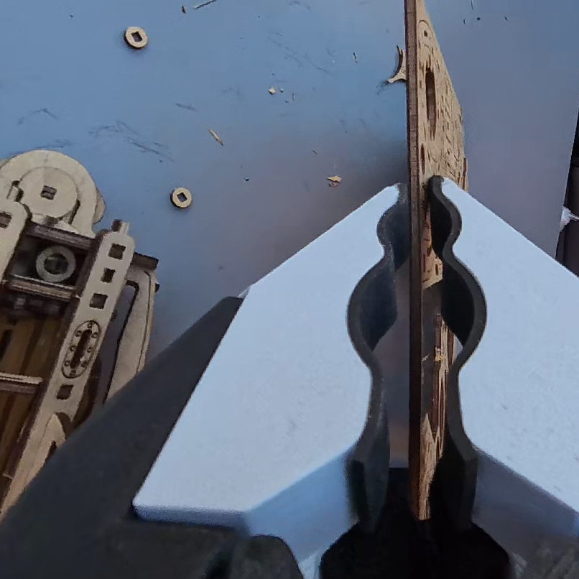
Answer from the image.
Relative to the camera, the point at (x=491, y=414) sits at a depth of 7.3 cm.
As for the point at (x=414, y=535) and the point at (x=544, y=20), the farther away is the point at (x=544, y=20).
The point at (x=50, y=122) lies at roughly 21.4 cm from the camera.
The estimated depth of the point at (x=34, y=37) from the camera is 20.9 cm.
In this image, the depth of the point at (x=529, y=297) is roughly 8.9 cm.
